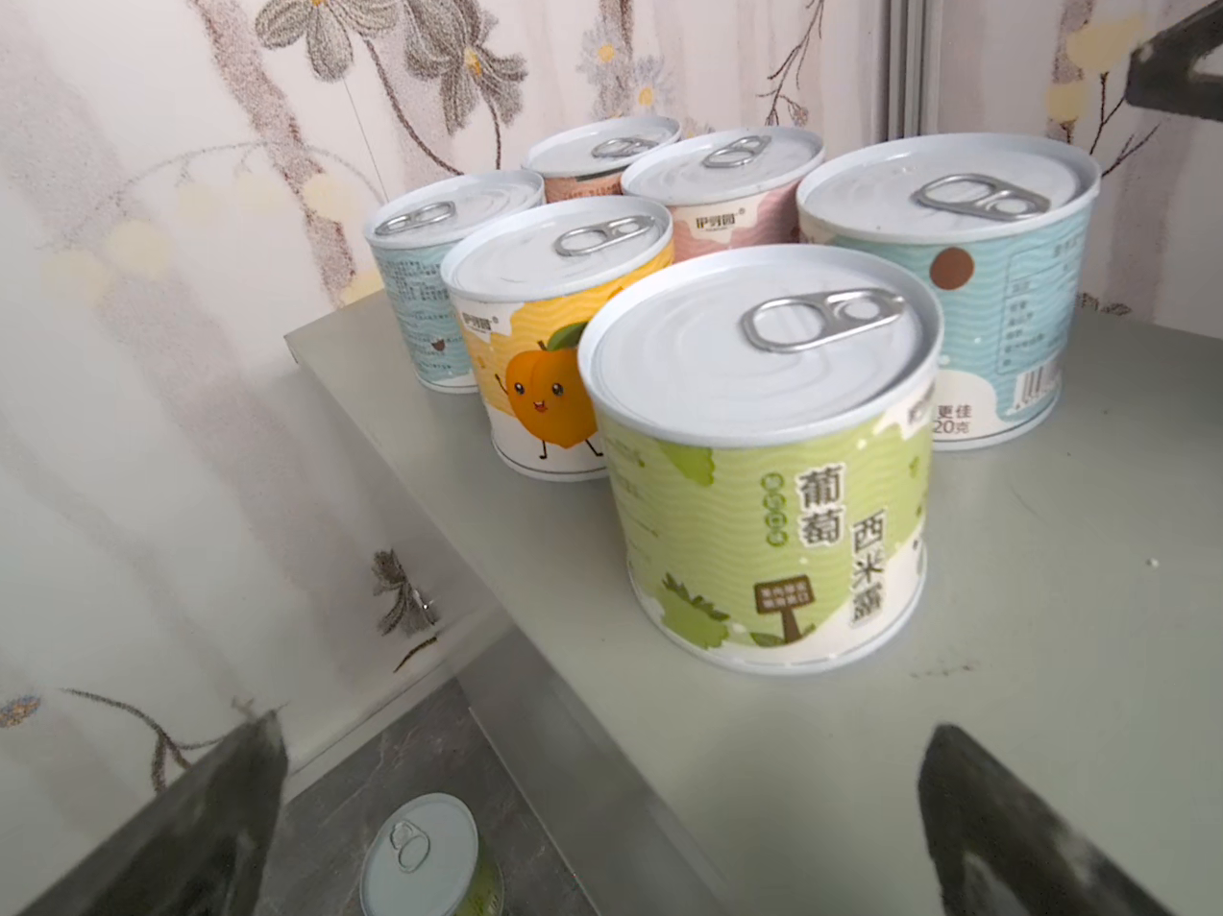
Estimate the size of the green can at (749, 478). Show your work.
True span ≈ 9.6 cm
Edges: (735, 670), (768, 247)
Apparent span = √((768 − 735)² + (670 − 247)²) = 424 px
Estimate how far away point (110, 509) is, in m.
0.428
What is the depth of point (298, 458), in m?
0.494
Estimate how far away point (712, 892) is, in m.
0.126
